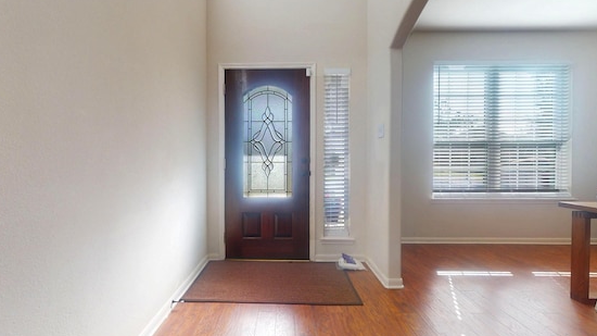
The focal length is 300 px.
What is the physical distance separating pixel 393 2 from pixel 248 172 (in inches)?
85.0

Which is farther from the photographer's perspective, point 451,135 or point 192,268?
point 451,135

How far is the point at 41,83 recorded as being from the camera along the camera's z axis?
1.04m

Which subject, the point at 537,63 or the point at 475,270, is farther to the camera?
the point at 537,63

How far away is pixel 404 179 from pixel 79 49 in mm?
3763

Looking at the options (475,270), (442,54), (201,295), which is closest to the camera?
(201,295)

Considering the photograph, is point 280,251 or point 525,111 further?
point 525,111

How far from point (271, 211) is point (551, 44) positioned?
14.3ft

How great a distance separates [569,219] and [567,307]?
236 centimetres

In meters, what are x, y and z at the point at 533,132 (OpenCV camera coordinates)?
(3.17, -0.49, 4.19)

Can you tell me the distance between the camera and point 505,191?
4.20 m

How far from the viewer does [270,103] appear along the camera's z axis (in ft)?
10.9

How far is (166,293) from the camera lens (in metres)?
2.14

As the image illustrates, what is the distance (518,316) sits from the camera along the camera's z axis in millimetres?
2256

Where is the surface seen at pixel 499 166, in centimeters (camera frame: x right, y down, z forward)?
(273, -2, 419)

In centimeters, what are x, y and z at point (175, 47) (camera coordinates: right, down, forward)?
(-101, -98, 234)

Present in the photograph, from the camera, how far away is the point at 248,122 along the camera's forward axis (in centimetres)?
332

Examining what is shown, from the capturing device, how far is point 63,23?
1.13m

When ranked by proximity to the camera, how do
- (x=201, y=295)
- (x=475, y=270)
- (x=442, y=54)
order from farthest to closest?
(x=442, y=54) > (x=475, y=270) > (x=201, y=295)

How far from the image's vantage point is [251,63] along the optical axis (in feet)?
10.8

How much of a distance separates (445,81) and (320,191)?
7.81ft

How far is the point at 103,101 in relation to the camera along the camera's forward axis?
1.41 meters

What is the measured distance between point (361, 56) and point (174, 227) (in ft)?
8.57
